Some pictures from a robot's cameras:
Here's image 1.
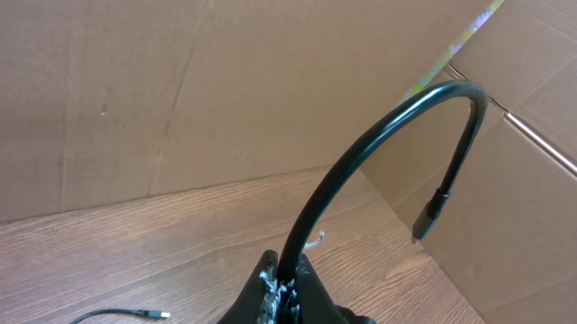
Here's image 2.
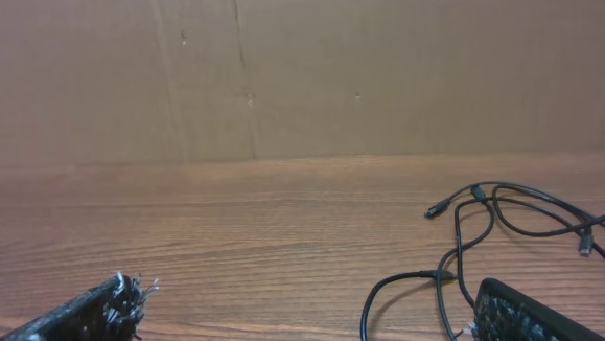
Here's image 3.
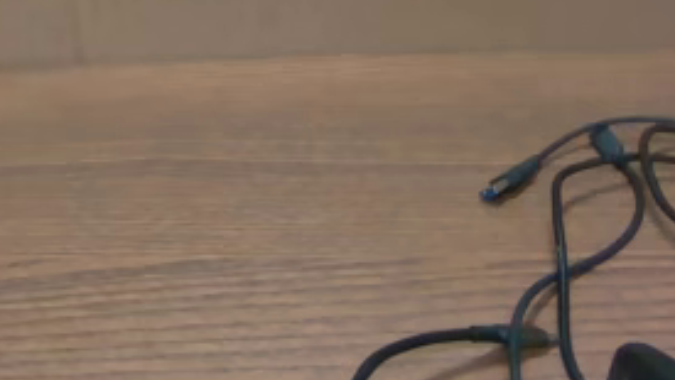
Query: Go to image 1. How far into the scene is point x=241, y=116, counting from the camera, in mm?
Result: ~573 millimeters
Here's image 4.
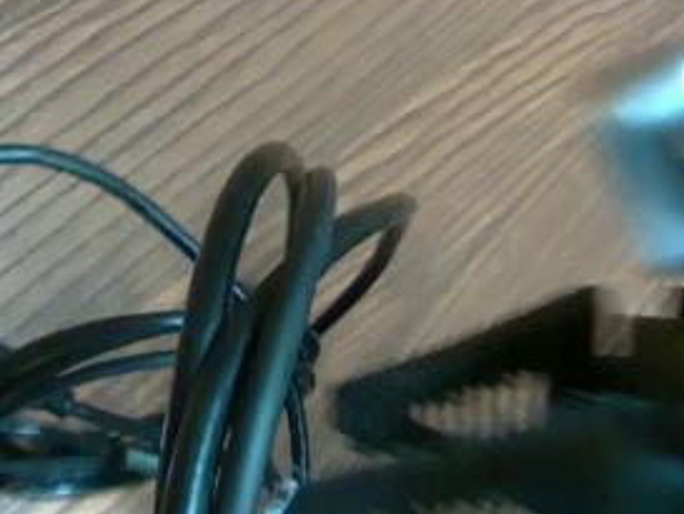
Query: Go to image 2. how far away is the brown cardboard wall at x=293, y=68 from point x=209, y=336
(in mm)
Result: ~429 millimeters
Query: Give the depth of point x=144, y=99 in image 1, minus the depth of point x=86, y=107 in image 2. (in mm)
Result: -224 millimeters
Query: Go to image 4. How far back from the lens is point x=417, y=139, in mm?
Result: ~400 millimeters
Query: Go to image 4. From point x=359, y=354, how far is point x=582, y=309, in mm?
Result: ~136 millimeters
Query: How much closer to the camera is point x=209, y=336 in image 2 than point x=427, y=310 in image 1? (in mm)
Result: 457 millimeters
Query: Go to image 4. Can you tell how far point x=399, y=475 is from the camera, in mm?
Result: ~182 millimeters
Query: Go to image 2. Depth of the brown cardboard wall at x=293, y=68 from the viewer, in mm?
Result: ~580 millimeters
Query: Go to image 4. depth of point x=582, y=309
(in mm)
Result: ~220 millimeters
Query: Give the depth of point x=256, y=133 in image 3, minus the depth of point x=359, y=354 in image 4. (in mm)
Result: 182 millimeters
